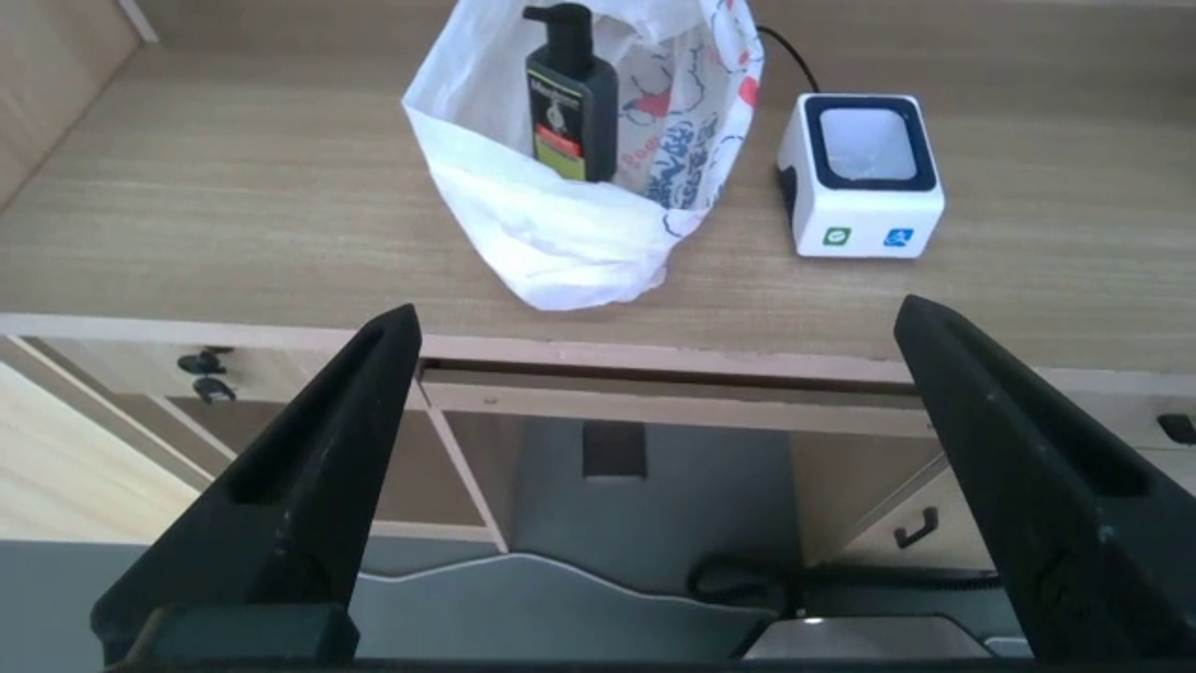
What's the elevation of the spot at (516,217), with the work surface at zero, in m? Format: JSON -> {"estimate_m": 0.066}
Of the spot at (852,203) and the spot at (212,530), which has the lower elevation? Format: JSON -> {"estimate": "spot at (852,203)"}
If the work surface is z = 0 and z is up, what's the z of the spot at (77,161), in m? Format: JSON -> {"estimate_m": 0.000}
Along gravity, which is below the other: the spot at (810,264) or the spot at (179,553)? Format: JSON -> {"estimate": "spot at (810,264)"}
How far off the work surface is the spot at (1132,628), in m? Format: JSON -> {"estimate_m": 0.273}
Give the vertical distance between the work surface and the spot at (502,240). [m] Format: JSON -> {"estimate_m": 0.050}
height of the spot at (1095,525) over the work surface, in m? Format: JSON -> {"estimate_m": 0.274}
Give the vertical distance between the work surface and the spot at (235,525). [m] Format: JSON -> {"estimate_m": 0.269}
